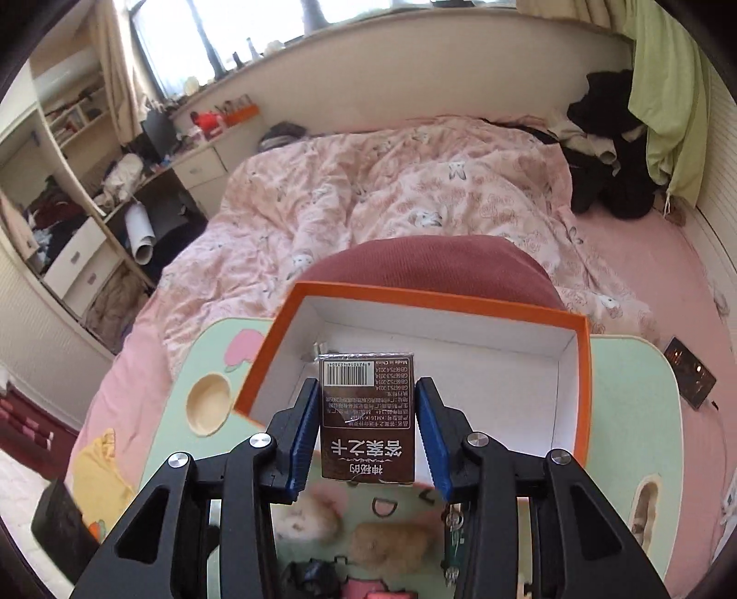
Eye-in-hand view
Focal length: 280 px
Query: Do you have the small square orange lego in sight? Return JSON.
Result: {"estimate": false}
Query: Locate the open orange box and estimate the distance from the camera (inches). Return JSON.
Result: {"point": [583, 392], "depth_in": 5.6}
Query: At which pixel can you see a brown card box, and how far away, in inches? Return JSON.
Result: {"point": [367, 415], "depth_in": 4.3}
